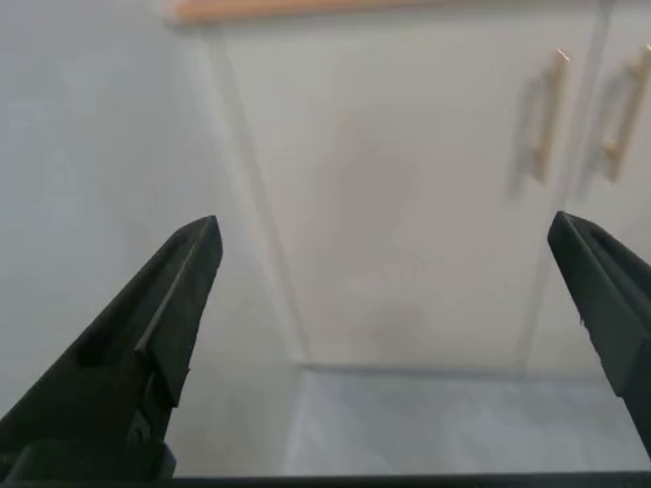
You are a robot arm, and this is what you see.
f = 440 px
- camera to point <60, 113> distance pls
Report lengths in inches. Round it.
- 14 in.
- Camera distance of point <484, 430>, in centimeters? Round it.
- 82 cm.
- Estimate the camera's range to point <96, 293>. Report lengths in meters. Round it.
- 0.40 m.
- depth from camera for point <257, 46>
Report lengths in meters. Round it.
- 0.46 m.
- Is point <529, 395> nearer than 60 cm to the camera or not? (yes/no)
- No.
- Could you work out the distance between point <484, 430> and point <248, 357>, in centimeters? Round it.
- 49 cm.
